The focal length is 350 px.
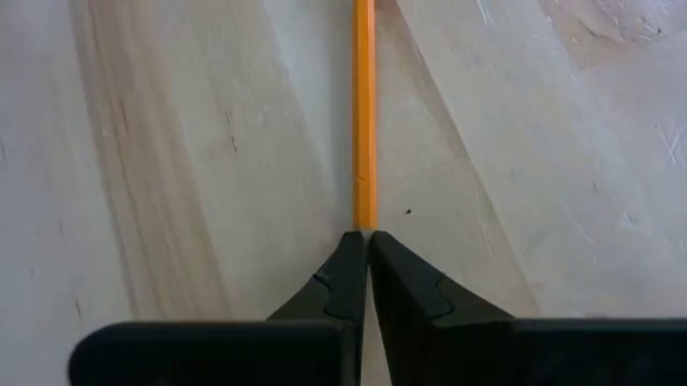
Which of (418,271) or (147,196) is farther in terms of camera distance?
(147,196)

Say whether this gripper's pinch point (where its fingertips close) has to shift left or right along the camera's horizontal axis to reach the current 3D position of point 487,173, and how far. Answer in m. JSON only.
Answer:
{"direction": "right", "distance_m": 0.032}

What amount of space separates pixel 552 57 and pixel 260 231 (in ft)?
0.342

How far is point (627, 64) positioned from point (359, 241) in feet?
0.316

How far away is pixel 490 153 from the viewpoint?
0.339 ft

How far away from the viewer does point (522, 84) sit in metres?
0.105

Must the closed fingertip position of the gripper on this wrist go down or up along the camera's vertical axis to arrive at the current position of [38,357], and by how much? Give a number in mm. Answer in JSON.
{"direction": "down", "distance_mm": 33}

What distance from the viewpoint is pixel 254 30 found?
117 mm

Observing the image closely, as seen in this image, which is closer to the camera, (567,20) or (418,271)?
(418,271)

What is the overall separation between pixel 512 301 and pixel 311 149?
0.074 metres

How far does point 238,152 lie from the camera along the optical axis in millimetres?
112

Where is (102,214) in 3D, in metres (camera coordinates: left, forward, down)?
(0.078, 0.113, 0.008)

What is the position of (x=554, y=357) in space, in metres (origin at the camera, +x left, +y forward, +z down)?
(-0.022, 0.036, 0.018)

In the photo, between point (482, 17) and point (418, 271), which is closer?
point (418, 271)

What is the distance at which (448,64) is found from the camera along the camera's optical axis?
0.108 metres

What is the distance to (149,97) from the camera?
11.8 cm

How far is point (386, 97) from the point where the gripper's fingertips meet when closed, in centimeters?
4.8

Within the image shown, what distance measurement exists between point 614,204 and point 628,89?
0.115 feet

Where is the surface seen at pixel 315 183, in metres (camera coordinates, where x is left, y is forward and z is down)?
(0.009, 0.109, -0.003)

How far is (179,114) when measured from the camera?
0.116m

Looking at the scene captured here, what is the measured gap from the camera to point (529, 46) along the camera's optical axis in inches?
4.21

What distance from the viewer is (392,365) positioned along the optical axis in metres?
0.084

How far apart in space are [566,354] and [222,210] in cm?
9.6

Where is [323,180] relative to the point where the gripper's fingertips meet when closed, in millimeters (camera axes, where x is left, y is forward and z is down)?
(16, 0, -22)

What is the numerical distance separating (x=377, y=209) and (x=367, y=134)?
23 mm
